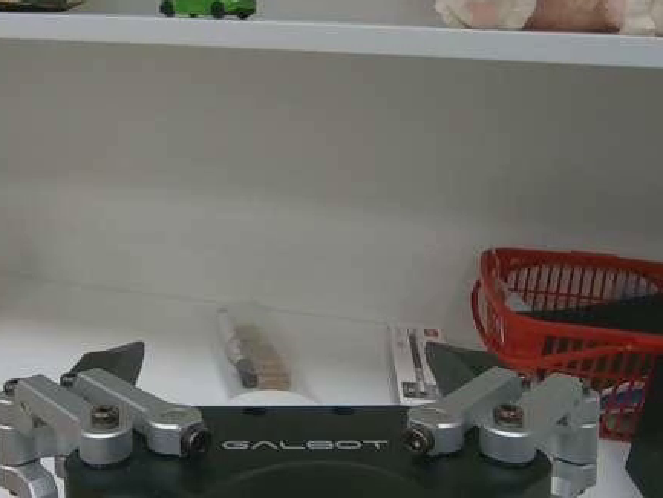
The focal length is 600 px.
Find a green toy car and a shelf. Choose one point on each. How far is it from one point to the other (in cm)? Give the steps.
Green toy car: at (209, 2), depth ≈ 46.4 cm
Shelf: at (375, 40), depth ≈ 40.0 cm
Difference in the image plane ≈ 12.6 cm
Depth difference = 46.4 - 40.0 = 6.4 cm
Straight-line distance = sqrt(difference in the image plane^2 + depth difference^2) = sqrt(12.6^2 + 6.4^2) = 14.1 cm
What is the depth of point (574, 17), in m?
0.456
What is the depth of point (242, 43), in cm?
41.9
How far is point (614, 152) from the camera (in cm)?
60.9
